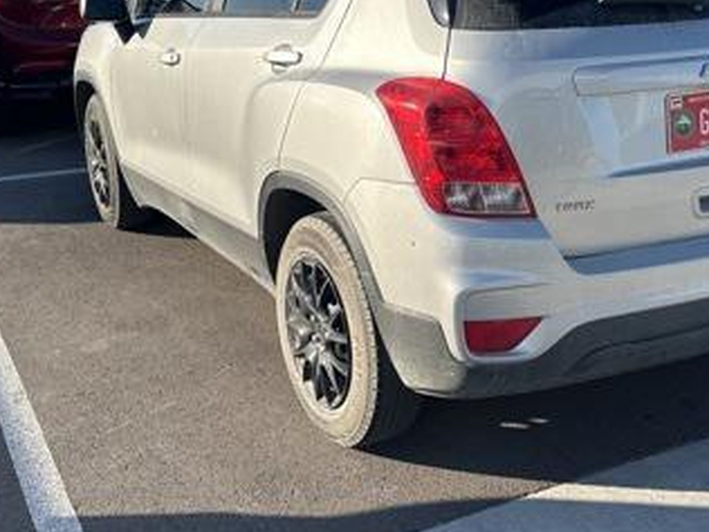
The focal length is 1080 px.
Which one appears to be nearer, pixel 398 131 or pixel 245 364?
pixel 398 131

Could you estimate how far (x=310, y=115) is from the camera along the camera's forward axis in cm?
332

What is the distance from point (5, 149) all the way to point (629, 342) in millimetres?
5897

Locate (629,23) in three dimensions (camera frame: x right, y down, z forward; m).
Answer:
(0.77, -0.68, 2.96)

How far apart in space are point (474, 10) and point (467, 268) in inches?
27.9

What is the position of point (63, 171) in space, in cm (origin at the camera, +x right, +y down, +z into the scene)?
(-190, -62, 722)

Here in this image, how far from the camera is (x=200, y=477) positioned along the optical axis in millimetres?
3418

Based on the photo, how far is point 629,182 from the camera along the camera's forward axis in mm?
2920

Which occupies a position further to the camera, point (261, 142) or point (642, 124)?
point (261, 142)

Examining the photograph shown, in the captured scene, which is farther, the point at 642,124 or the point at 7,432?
the point at 7,432

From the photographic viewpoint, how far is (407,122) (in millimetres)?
2881

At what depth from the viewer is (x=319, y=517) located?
318 centimetres

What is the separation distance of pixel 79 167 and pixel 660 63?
204 inches

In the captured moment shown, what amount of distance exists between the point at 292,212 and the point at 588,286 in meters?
1.18

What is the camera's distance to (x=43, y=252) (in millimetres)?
5578

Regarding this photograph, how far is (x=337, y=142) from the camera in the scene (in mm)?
3162

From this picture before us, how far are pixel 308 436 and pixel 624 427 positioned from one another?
1068mm

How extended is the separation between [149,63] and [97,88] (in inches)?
33.8

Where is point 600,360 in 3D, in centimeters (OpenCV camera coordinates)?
(69, 26, 298)

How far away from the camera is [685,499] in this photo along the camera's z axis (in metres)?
3.20

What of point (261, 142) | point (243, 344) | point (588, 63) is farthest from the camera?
point (243, 344)

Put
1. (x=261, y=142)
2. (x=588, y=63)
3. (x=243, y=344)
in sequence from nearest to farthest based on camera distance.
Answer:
(x=588, y=63) → (x=261, y=142) → (x=243, y=344)

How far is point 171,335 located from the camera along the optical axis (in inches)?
177
